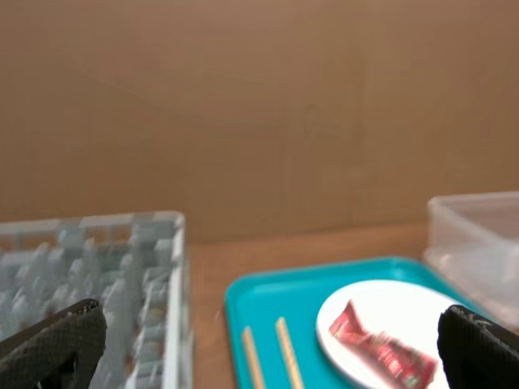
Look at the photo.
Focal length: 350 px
the plate at pixel <398, 307> left/right from fingers: right by 6.3 inches
jaw tips to the plate at pixel <398, 307> forward along the tool axis: 10.6 inches
